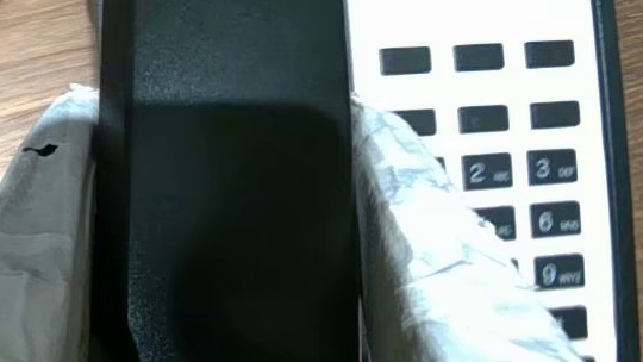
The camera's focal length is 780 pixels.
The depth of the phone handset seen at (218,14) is 10.4 cm.
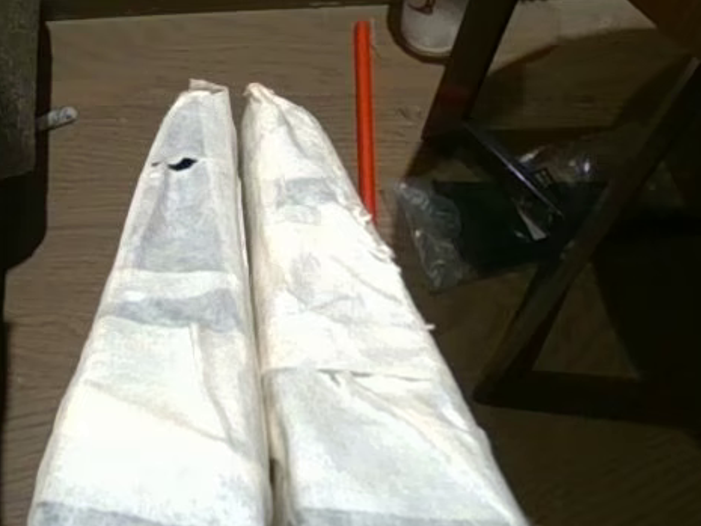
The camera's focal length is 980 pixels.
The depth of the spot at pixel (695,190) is 87.8 cm.
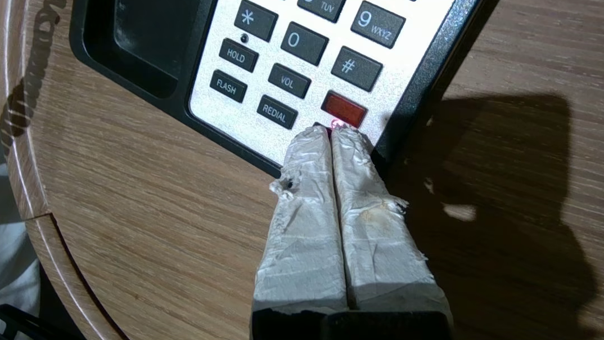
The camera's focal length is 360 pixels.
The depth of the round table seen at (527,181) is 13.2 cm.
